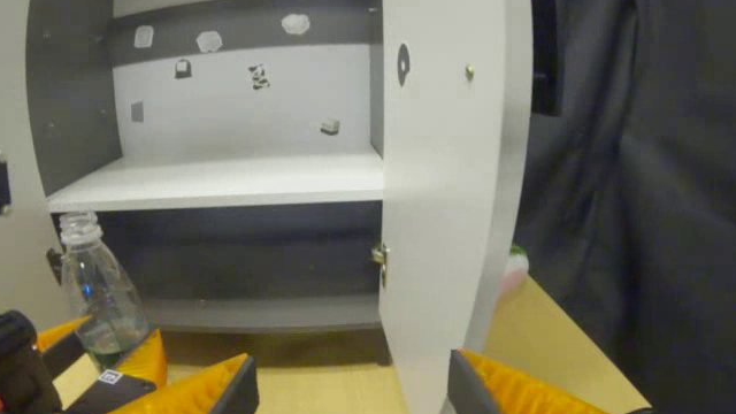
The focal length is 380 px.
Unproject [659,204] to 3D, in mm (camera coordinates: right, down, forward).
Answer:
(789, -10, 761)

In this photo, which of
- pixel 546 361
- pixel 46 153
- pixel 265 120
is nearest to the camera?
pixel 46 153

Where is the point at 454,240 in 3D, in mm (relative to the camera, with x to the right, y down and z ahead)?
(55, 24, 229)

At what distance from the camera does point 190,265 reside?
24.59 inches

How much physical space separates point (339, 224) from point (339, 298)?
0.207 metres

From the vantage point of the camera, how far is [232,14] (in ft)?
1.870

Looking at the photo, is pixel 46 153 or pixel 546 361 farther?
pixel 546 361

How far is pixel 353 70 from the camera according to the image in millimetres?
654

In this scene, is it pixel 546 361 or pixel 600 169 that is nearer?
pixel 546 361

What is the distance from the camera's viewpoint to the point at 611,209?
0.946 meters

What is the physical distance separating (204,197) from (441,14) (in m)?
0.336

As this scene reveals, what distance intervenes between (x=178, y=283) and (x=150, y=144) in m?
0.325

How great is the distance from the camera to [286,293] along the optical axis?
57.3cm

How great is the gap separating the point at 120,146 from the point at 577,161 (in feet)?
3.749

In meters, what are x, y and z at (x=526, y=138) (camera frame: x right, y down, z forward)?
(0.075, -0.037, 0.161)

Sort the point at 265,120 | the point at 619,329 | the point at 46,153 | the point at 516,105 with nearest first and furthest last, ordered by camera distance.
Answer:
1. the point at 516,105
2. the point at 46,153
3. the point at 265,120
4. the point at 619,329

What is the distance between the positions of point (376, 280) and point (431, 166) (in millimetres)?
389

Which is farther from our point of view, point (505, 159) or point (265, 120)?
point (265, 120)

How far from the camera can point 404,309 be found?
380mm

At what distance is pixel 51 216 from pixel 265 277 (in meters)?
0.377

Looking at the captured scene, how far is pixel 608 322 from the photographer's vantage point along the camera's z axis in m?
0.965

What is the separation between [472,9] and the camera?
0.536 feet

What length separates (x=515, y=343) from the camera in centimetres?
59.9
